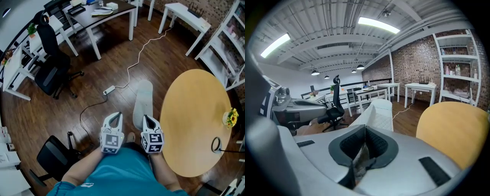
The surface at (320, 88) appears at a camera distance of 4.95m.
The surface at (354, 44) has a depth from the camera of 2.35m.
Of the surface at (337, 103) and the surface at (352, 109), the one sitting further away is the surface at (352, 109).
